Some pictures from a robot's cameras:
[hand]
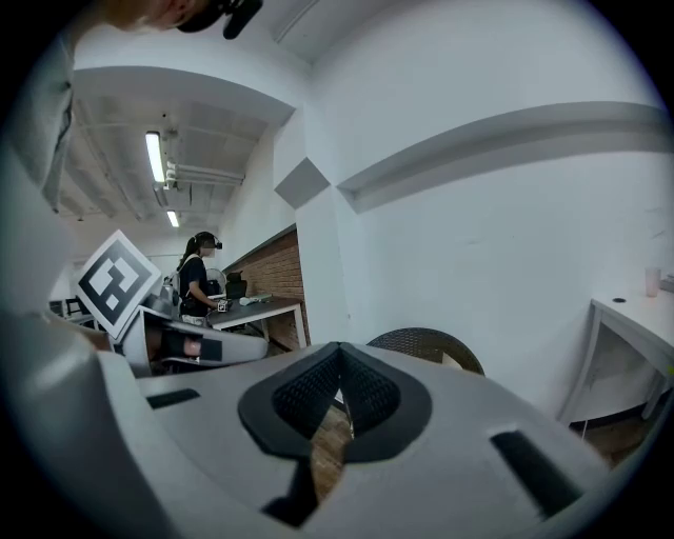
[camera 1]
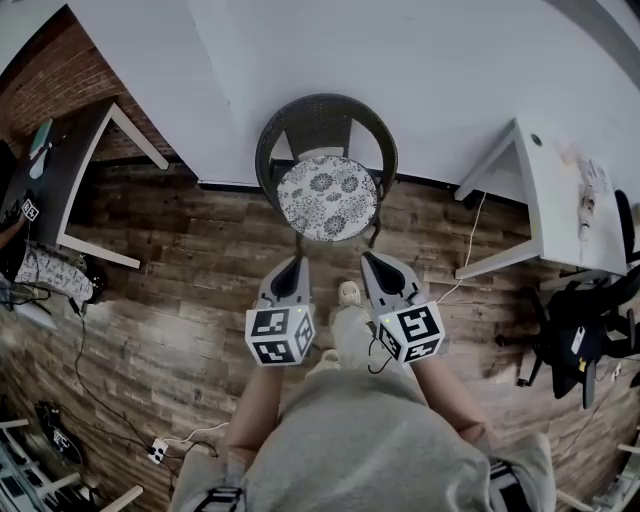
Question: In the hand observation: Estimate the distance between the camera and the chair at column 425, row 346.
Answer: About 25.0 inches.

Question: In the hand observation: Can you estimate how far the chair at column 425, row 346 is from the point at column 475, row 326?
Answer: About 9.5 inches.

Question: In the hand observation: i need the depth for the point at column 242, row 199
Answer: About 93.6 inches.

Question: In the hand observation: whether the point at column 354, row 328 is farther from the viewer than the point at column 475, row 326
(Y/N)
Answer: Y.

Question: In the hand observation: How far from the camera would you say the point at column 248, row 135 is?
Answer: About 70.3 inches.

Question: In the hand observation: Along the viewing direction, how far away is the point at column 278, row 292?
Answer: About 72.6 inches.

